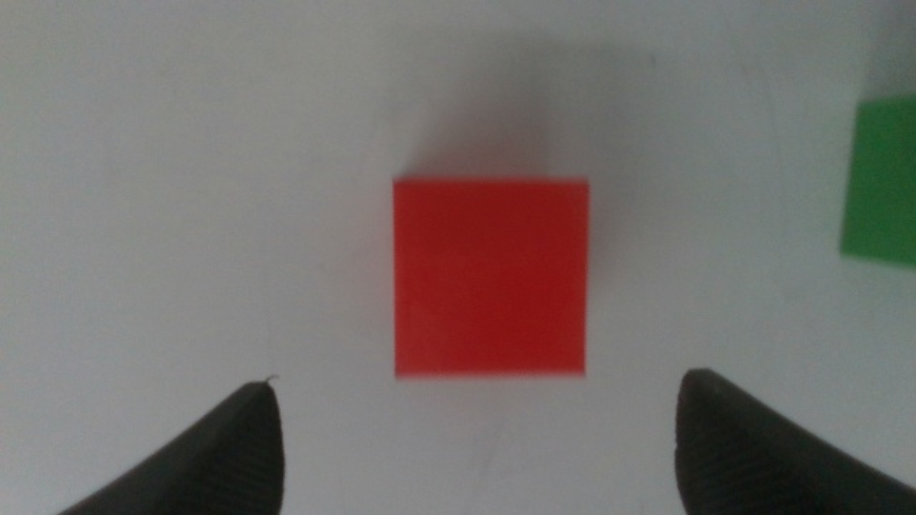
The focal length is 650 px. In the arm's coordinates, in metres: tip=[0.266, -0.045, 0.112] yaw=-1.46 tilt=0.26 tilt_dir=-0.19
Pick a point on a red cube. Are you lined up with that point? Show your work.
Red cube: at (491, 276)
Going straight down, the gripper lands at: (464, 350)
Gap right in the picture ≈ 0.008 m
Gap up in the picture ≈ 0.019 m
Picture right, in the arm's axes = (cos(yaw), sin(yaw)) = (cos(-1.46), sin(-1.46)) = (0.111, -0.994)
Picture up, in the arm's axes = (-sin(yaw), cos(yaw)) = (0.994, 0.111)
Move = gap right · picture right + gap up · picture up = 0.008 · (0.111, -0.994) + 0.019 · (0.994, 0.111) = (0.020, -0.006) m
Target = tip + move = (0.266, -0.045) + (0.020, -0.006) = (0.286, -0.051) m
Length of the move = √(0.020² + (-0.006)²) = 0.021 m
Lined up (within 0.02 m)? 0.021 ≥ 0.02, so no
